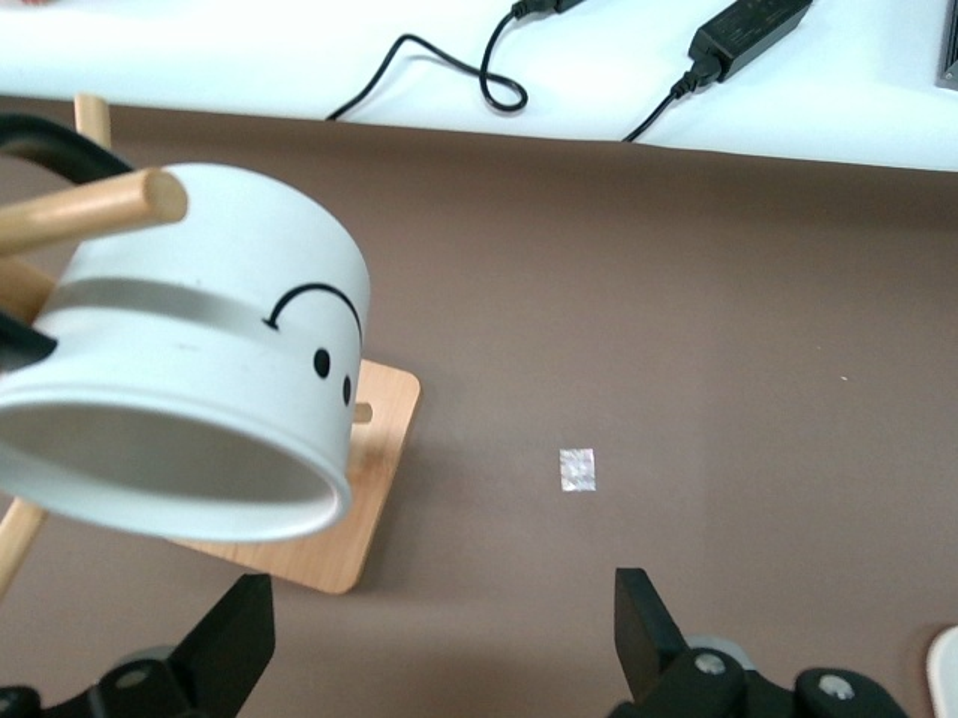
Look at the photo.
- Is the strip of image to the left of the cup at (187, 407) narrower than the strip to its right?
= yes
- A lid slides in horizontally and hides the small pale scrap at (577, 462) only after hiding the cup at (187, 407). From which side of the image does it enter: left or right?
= left
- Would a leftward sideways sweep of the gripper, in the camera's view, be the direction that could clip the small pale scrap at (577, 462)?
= no
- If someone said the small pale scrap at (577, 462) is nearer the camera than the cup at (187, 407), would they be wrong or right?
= wrong
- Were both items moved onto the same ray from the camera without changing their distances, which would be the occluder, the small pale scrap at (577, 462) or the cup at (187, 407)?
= the cup
